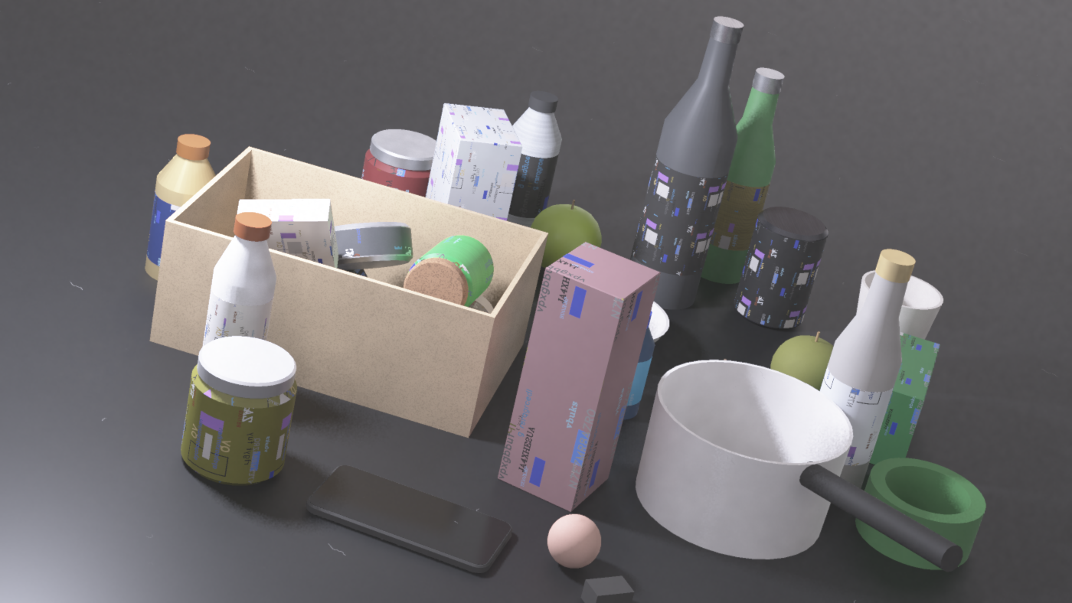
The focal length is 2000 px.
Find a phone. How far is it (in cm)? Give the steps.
Pixel: (410, 519)
Opposite edges: (319, 486), (500, 551)
Apparent size = √((500 - 319)² + (551 - 486)²) = 192 px
Physical size ≈ 15.7 cm
Depth = focal length · physical size / apparent size = 2000 · 15.7 / 192 = 163.5 cm
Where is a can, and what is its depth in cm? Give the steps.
Pixel: (373, 245)
Opposite edges: (338, 247), (411, 242)
Apparent size = √((411 - 338)² + (247 - 242)²) = 73 px
Physical size ≈ 6.8 cm
Depth = focal length · physical size / apparent size = 2000 · 6.8 / 73 = 186.3 cm
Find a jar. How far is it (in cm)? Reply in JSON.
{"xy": [452, 271], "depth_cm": 175.3}
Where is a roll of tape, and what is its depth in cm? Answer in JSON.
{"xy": [929, 495], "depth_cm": 177.8}
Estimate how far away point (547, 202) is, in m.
2.17
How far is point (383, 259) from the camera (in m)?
1.80
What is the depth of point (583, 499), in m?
1.69
